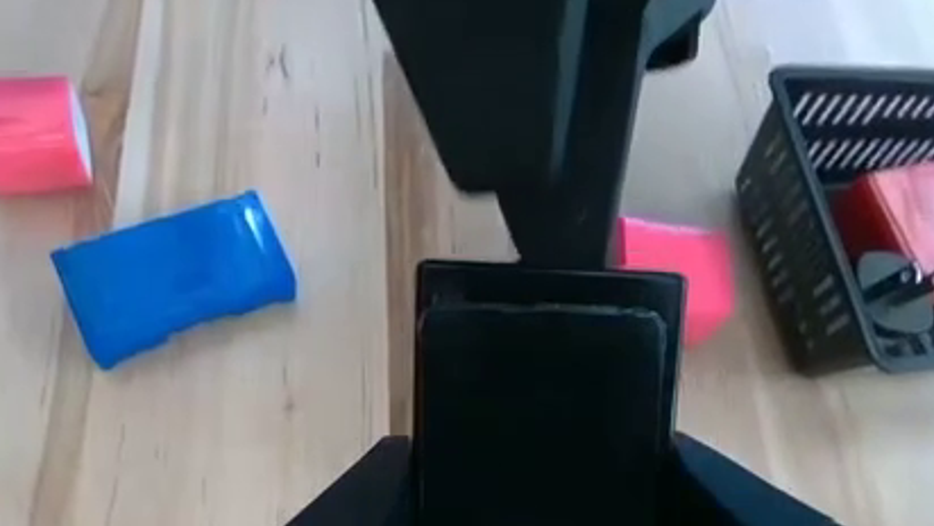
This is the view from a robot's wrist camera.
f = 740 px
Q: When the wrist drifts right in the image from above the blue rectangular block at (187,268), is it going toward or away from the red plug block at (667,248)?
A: toward
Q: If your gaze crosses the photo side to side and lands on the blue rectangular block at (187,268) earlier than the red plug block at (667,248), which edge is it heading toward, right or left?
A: right
